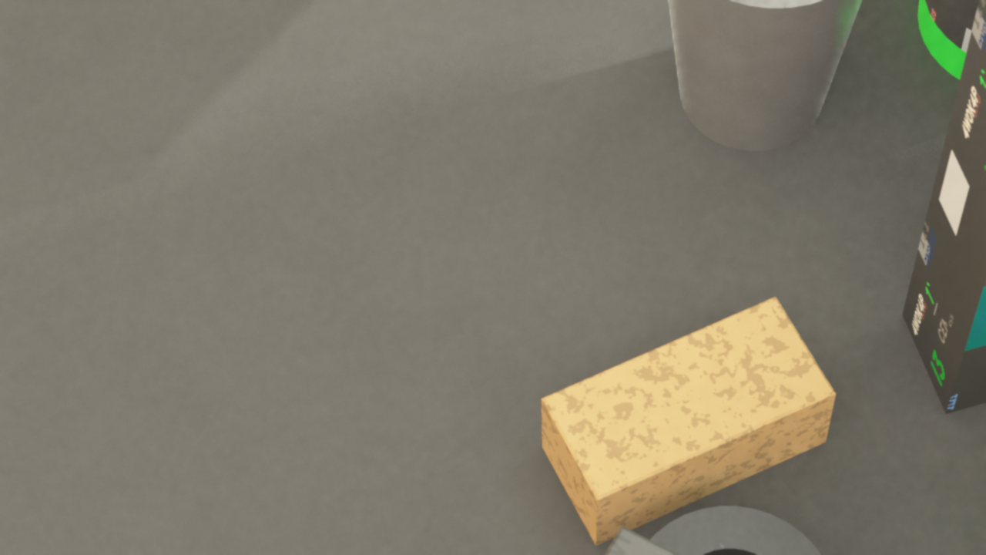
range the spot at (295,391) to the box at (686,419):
12.2 cm
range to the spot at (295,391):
73.1 cm
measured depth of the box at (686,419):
68.7 cm
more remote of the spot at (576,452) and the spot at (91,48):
the spot at (91,48)
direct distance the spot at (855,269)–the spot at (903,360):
3.4 cm
